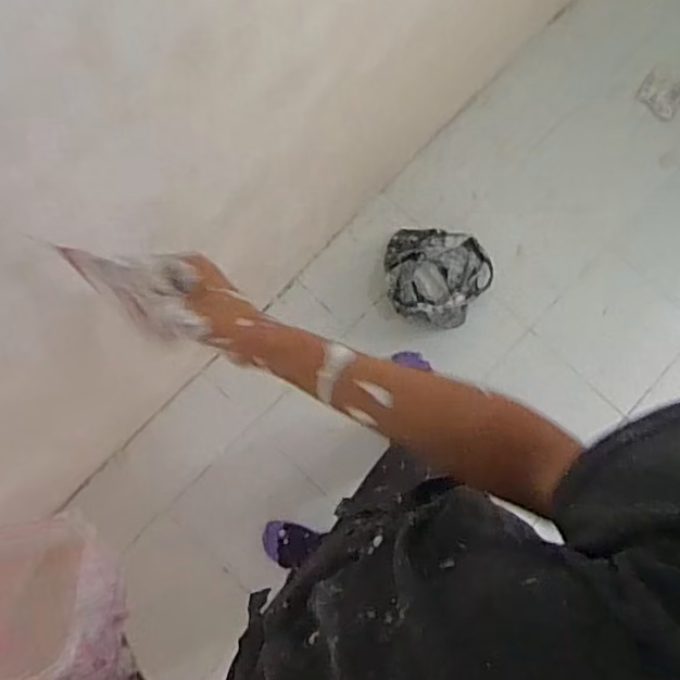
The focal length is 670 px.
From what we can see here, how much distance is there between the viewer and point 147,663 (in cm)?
144.6

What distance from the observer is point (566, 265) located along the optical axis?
170.7 cm

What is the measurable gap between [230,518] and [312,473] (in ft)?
0.70

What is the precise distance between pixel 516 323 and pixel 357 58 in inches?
35.99

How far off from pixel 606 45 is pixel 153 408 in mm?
1474

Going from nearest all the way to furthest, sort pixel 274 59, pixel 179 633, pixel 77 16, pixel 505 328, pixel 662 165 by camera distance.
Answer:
pixel 77 16 < pixel 274 59 < pixel 179 633 < pixel 505 328 < pixel 662 165

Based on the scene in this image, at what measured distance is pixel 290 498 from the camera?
1.57m

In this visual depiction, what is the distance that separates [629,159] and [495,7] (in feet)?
1.97

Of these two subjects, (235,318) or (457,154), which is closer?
(235,318)

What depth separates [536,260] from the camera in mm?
1712

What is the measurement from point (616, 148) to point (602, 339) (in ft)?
1.69

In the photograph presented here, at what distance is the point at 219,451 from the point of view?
1.56m

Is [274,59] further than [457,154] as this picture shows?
No

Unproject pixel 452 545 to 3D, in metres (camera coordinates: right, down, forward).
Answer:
(0.075, 0.137, 0.437)

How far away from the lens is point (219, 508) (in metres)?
1.55

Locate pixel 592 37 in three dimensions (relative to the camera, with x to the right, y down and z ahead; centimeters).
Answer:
(66.7, -79.8, 174.0)

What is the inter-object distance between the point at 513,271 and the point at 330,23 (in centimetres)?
101.6

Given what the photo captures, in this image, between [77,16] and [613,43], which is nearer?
[77,16]

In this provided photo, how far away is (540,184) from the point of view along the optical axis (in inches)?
67.71

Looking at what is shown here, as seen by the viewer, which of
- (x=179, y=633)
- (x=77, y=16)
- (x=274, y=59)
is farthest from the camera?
(x=179, y=633)

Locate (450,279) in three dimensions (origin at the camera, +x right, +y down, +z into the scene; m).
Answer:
(0.271, -0.148, 1.629)

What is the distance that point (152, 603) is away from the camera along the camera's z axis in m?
1.49

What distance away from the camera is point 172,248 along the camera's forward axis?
2.985 feet
